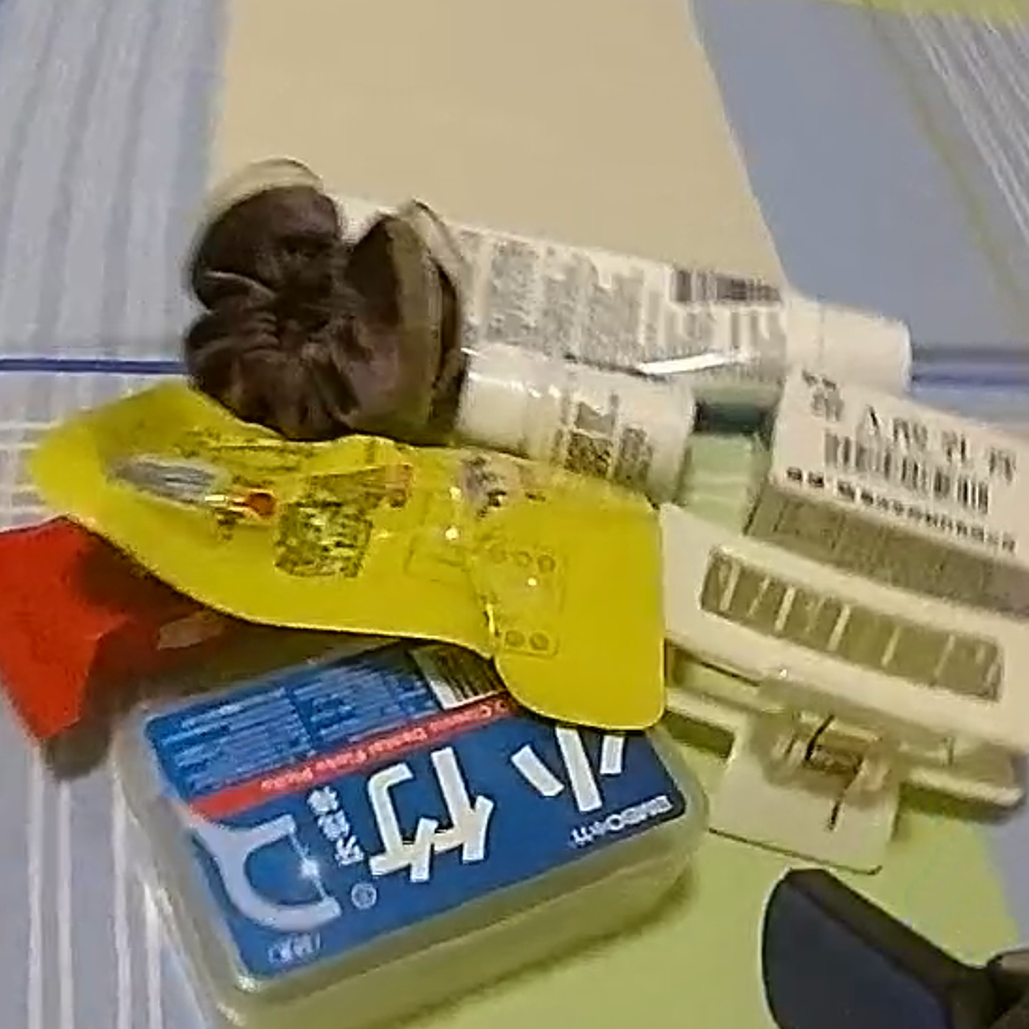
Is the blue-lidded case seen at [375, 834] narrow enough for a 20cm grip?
Yep
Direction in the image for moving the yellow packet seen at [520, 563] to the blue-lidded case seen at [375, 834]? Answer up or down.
Down
